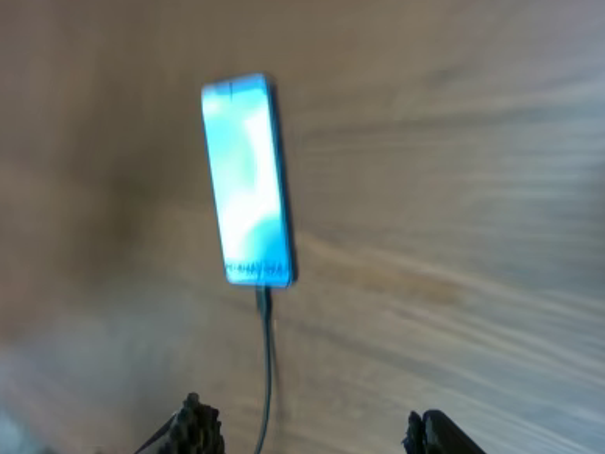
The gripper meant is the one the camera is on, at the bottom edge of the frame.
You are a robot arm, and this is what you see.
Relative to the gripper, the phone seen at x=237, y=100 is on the left.
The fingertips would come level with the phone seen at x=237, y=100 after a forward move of 323 millimetres.
